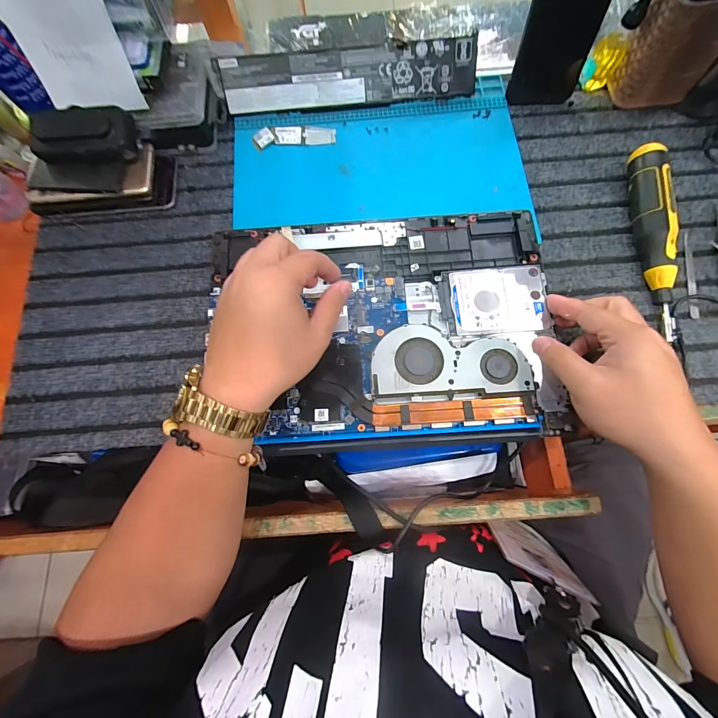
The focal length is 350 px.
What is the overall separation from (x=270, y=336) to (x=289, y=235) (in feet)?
0.615

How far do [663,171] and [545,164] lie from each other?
0.381 ft

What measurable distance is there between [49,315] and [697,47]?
77.1 centimetres

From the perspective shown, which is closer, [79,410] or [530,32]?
[79,410]

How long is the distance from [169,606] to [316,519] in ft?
0.415

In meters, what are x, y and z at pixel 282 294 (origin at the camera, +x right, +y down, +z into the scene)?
(-0.056, -0.047, 0.255)

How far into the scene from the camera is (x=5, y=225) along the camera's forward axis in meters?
0.432

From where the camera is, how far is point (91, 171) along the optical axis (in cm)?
38.8

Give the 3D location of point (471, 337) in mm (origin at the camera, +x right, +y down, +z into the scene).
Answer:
(112, -21, 347)

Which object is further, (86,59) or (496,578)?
(86,59)

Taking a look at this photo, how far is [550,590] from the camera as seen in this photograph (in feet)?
1.005

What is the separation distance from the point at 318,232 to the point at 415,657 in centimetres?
38.8

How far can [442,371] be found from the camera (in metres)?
0.337

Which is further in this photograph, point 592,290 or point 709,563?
point 592,290

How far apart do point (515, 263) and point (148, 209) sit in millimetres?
431

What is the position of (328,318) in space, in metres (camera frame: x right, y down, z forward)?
(-0.025, -0.033, 0.286)

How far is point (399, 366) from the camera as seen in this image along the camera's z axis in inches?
13.34

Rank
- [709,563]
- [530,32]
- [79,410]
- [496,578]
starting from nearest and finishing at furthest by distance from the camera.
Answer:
[709,563]
[496,578]
[79,410]
[530,32]

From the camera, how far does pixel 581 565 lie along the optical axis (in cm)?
44.3

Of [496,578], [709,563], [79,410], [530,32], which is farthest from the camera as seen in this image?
[530,32]

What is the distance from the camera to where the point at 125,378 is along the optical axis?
1.199 ft

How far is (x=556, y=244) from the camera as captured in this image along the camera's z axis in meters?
0.395

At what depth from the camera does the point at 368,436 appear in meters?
0.329
